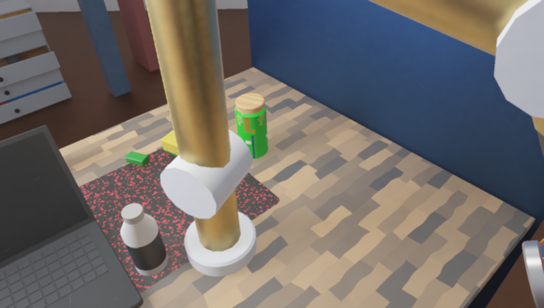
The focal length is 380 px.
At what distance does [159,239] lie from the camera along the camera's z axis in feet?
1.958

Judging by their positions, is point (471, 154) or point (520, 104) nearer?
point (520, 104)

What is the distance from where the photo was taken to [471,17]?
25.8 centimetres

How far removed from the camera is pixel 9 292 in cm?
59.0

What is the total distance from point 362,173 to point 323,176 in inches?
3.21

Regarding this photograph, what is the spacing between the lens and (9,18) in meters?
2.043

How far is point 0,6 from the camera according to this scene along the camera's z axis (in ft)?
7.086

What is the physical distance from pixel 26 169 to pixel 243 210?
374 mm

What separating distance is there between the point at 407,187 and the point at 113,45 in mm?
2075

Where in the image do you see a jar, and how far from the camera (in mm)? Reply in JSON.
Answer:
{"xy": [252, 123], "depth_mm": 766}

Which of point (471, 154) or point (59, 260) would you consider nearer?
point (59, 260)

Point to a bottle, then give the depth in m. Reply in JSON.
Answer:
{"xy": [143, 240], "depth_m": 0.565}

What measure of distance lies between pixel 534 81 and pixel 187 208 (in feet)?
1.397

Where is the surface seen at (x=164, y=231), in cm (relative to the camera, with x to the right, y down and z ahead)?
(-19.4, 14.1, 68.7)

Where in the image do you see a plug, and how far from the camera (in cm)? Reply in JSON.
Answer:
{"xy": [136, 158], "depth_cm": 81.9}

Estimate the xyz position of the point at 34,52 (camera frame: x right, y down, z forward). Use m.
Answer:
(-1.461, -0.621, 2.341)

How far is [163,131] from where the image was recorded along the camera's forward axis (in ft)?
3.020

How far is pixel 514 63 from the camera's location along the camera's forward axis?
25.0 centimetres

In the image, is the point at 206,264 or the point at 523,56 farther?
the point at 206,264

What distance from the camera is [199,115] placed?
0.439 meters
